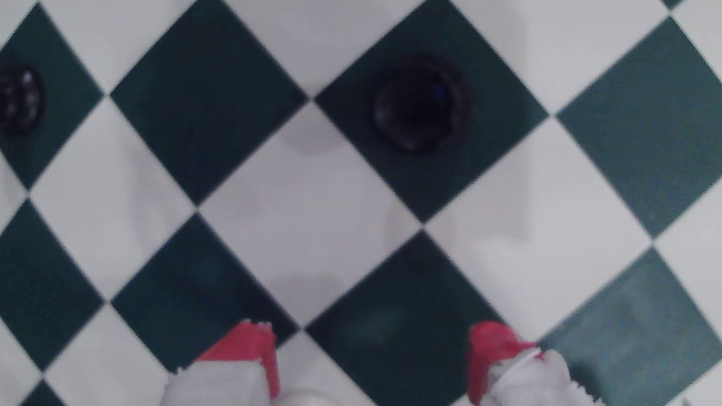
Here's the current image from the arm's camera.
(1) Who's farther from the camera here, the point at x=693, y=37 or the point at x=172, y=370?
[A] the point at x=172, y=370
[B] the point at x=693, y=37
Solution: A
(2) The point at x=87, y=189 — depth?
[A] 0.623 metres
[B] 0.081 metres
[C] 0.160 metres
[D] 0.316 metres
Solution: C
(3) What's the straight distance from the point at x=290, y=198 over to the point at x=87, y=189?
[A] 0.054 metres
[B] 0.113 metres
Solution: A
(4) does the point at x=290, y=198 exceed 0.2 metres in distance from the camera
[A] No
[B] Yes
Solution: A
